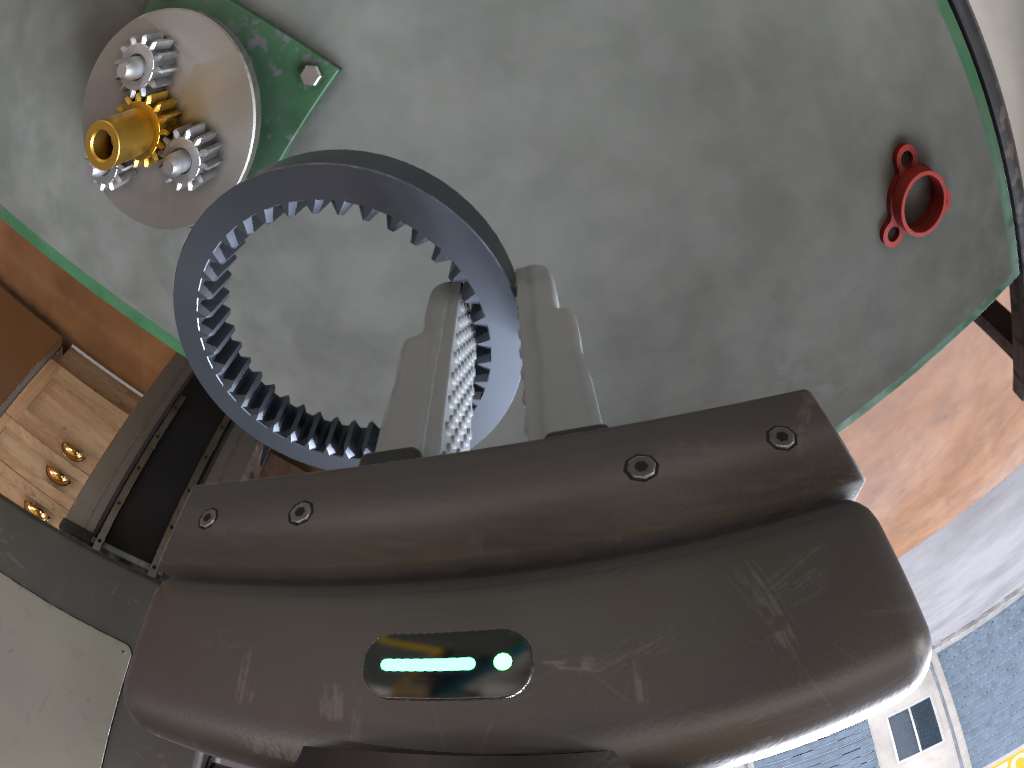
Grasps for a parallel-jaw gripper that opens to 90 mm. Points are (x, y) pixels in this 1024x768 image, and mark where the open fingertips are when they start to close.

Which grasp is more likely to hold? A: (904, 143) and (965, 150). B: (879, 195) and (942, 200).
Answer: B

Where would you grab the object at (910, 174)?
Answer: [[901, 256], [926, 148]]

